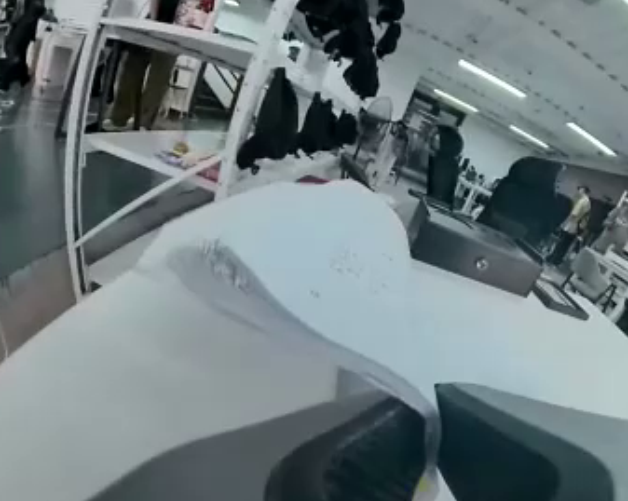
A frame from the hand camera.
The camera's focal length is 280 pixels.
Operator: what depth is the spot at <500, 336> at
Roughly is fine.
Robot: approximately 28 cm
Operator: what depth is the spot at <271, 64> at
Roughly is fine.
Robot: approximately 61 cm
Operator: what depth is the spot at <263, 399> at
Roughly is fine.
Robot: approximately 16 cm
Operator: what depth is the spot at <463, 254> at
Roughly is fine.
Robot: approximately 40 cm
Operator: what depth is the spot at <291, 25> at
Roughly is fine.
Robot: approximately 164 cm
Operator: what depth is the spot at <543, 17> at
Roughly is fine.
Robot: approximately 169 cm
